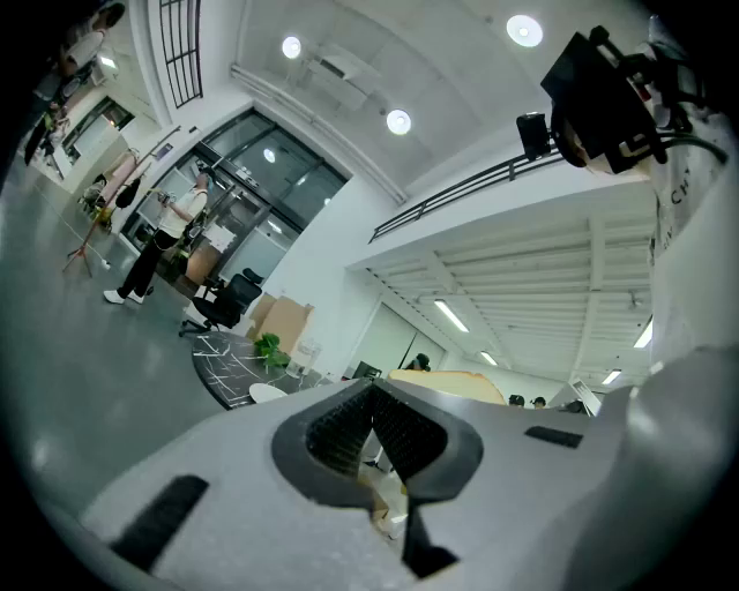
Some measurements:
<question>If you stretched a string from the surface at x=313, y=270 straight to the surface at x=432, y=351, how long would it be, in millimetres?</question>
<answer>4369 mm</answer>
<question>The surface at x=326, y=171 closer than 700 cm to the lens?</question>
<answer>yes</answer>
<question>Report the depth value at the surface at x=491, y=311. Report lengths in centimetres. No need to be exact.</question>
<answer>289 cm</answer>
